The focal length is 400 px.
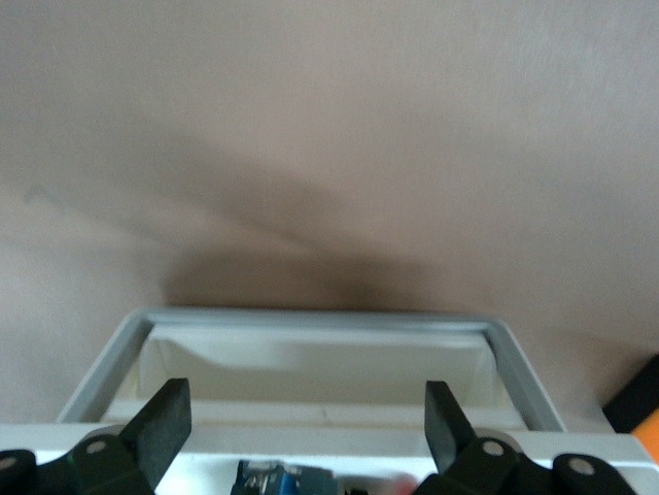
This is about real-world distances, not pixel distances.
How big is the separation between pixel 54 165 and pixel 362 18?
216 millimetres

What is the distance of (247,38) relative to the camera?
0.712 ft

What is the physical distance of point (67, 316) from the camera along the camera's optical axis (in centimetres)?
32.6

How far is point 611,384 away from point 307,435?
0.30 metres

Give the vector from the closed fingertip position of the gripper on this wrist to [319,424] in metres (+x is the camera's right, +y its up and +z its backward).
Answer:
(0.003, -0.038, -0.067)

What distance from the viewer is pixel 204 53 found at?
0.728 ft

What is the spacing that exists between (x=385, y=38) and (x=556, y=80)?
9.9 centimetres

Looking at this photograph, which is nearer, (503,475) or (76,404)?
(503,475)

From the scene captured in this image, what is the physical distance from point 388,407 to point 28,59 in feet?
0.96

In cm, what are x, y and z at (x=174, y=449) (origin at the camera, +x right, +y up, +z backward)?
(-5.4, -6.8, -13.6)

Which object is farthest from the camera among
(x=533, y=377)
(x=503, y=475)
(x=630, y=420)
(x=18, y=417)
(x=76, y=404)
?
(x=18, y=417)

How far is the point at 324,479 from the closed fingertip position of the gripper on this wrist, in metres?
0.04

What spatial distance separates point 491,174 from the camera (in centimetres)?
25.1

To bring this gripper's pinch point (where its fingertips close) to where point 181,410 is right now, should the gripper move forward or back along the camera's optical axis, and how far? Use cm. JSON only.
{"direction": "back", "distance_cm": 2.1}

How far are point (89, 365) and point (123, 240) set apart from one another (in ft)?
0.48

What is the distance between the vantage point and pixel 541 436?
180 mm

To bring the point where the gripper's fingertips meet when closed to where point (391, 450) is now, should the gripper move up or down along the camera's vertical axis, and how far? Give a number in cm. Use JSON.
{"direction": "down", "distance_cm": 2.3}

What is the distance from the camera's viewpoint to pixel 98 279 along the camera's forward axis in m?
0.31

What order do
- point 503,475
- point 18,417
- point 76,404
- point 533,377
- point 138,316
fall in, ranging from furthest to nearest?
1. point 18,417
2. point 138,316
3. point 533,377
4. point 76,404
5. point 503,475

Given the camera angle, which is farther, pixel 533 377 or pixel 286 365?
pixel 286 365

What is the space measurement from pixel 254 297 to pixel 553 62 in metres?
0.25

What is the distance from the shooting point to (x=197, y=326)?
0.30m

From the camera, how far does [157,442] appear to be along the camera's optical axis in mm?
123

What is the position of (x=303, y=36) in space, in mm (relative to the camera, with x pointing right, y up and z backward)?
(-16, 117, -216)

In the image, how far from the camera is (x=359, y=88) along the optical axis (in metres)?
0.23

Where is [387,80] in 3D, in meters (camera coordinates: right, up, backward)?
(0.031, 0.097, -0.225)

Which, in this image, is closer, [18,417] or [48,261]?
[48,261]
